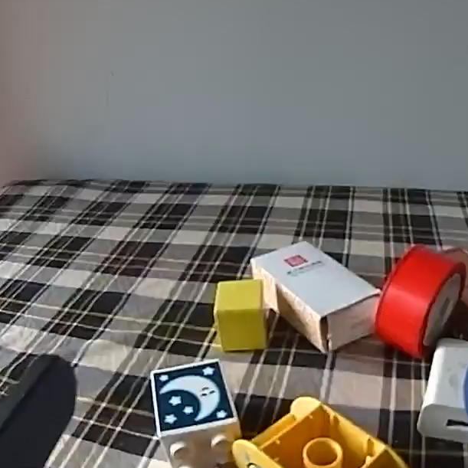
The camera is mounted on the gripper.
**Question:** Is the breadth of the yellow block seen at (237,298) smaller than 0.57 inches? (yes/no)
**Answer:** No

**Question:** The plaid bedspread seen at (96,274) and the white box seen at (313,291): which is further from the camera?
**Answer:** The plaid bedspread

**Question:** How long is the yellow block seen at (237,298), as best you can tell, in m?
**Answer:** 0.038 metres

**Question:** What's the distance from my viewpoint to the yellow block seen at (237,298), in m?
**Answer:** 0.246 metres

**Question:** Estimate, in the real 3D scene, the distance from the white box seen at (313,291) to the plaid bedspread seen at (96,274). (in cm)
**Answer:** 16.9 centimetres

